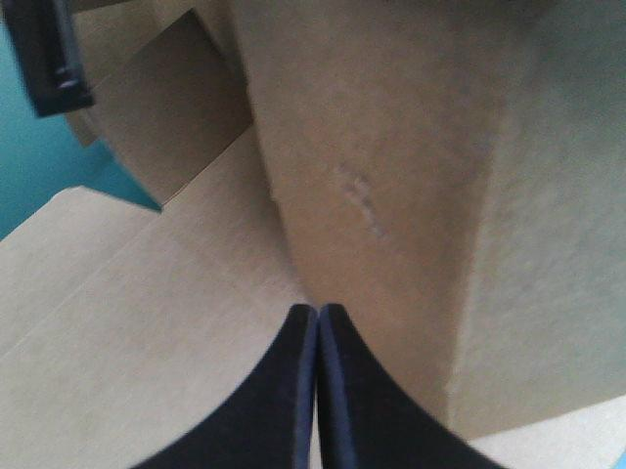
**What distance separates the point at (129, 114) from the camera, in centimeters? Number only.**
34.9

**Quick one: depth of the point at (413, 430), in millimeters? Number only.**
69

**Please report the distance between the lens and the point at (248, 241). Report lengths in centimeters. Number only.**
31.9

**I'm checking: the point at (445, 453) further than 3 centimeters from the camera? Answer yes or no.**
yes

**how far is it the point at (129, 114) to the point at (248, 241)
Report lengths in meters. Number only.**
0.130

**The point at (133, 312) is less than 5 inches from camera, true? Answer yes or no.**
no

